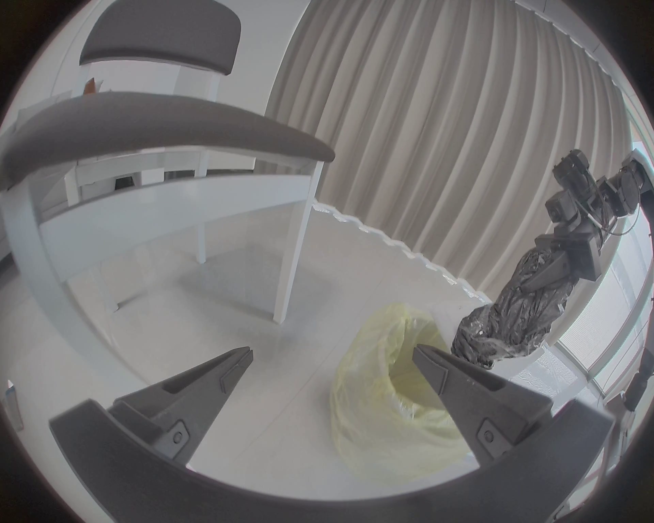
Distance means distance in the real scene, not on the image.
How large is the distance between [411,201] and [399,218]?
15.6 cm

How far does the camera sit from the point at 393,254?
3.587 ft

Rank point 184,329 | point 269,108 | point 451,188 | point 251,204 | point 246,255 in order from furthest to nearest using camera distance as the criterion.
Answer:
point 269,108, point 451,188, point 246,255, point 184,329, point 251,204

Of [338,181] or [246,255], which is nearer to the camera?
[246,255]

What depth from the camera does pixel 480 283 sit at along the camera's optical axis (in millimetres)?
1038

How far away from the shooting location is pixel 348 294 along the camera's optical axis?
2.191 ft

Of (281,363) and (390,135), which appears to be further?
(390,135)

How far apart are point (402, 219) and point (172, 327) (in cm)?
136.9

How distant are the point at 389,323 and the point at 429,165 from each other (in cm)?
118.0

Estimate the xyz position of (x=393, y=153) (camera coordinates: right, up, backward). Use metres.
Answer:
(0.453, 0.739, -1.060)

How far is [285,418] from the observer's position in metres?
0.284

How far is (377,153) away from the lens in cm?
118.2

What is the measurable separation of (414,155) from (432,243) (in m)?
0.649

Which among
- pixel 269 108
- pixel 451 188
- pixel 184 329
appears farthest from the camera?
pixel 269 108

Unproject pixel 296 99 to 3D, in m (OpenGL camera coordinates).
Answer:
(-0.280, 1.428, -1.205)

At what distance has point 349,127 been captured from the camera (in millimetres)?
1154

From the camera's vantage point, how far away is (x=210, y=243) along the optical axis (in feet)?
2.195

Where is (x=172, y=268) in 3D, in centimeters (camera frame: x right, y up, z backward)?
(-54.6, -2.9, -49.2)

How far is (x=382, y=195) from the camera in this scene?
4.048ft

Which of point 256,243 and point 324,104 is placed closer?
point 256,243

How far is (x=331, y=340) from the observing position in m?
0.484

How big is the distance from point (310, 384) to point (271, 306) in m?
0.253

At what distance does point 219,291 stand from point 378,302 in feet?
1.877
